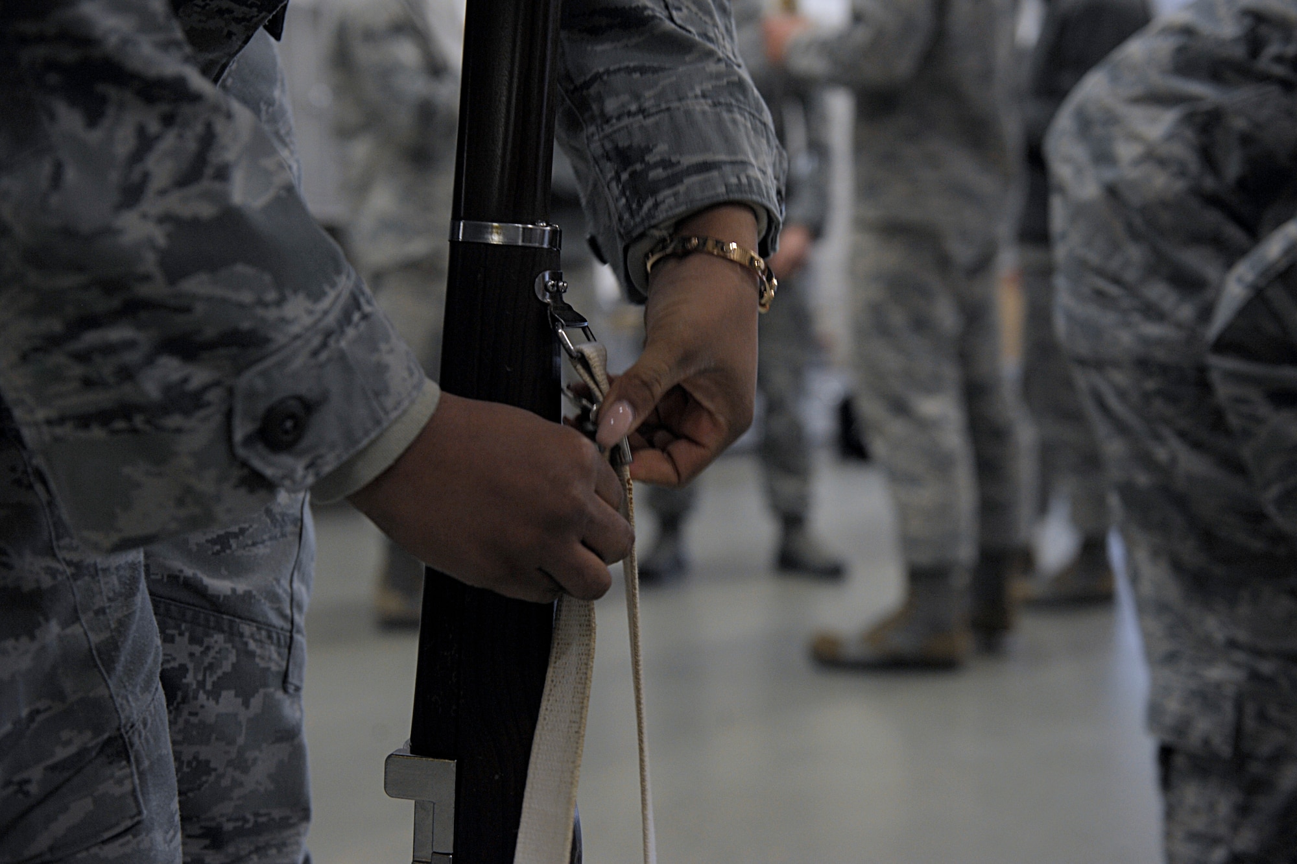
Say the depth of the sleeve cuff @ <379, 449>. The sleeve cuff @ <379, 449> sits about 90.7 cm away.
